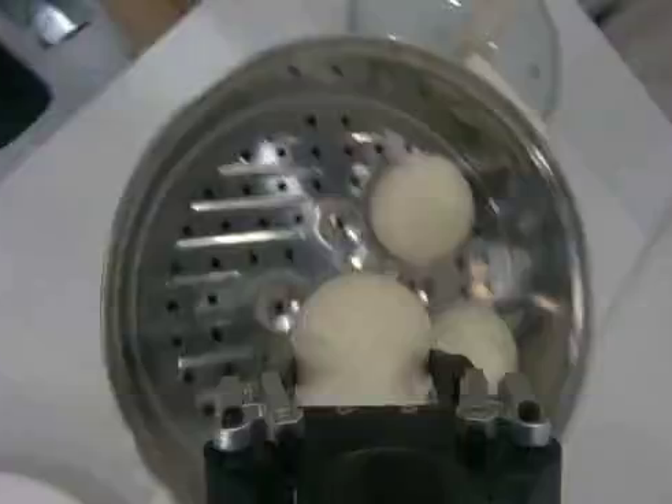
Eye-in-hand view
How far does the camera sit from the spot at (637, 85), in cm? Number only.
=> 61.0
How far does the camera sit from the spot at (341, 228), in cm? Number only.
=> 31.8
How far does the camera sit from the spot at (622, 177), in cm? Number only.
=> 59.3
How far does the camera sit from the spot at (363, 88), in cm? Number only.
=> 30.8
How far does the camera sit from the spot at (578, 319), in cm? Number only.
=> 28.9
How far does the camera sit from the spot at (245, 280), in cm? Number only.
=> 29.6
